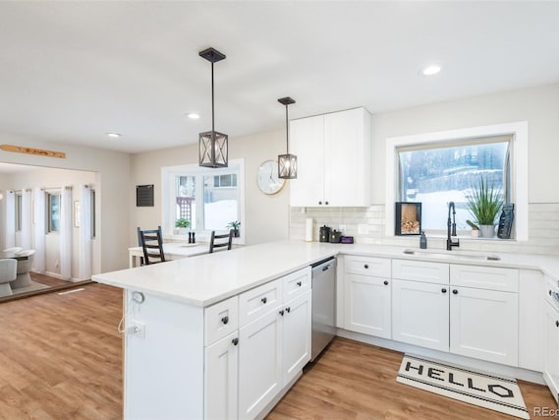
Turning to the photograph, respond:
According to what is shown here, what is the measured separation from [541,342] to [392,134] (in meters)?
2.21

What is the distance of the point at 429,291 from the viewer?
244cm

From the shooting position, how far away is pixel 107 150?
205 inches

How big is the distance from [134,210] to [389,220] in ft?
15.4

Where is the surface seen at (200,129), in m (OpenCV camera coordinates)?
(-1.06, -1.09, 3.86)

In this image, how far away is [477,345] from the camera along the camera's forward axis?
2260 mm

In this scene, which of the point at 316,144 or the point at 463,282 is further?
the point at 316,144

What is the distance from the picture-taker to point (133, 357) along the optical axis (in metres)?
1.60

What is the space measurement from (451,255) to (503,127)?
4.20ft

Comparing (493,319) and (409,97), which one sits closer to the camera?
(493,319)

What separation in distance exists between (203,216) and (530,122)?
4.38 metres

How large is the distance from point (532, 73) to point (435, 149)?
97cm

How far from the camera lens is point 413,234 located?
3.08 meters

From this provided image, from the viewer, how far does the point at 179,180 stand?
5211mm

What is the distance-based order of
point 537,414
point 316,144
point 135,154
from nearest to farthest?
point 537,414 → point 316,144 → point 135,154

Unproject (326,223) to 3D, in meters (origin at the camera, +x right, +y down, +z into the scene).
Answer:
(0.59, 0.17, 3.51)

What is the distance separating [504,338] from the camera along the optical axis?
217 cm

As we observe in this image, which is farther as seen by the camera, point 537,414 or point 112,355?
point 112,355

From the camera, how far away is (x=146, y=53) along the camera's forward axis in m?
2.00

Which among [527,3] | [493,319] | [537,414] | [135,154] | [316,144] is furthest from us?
[135,154]

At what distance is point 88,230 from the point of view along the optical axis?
5.60 meters

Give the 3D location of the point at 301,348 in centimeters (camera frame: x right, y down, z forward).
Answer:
(17, 106, 217)

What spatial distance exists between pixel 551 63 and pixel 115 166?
6.06 meters
